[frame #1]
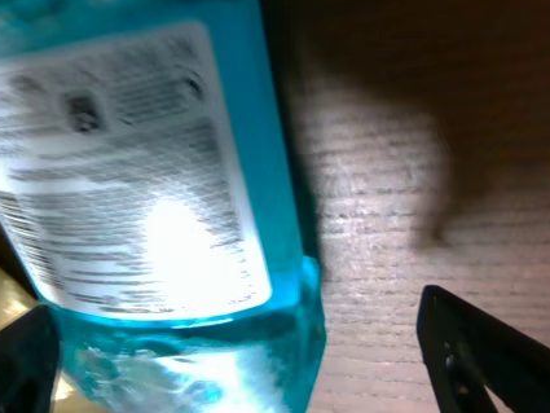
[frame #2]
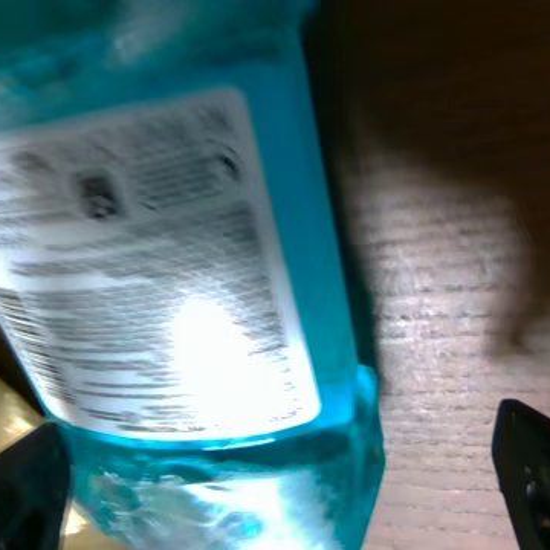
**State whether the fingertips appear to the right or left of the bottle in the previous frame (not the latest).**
Right

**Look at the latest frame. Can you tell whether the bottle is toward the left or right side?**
Left

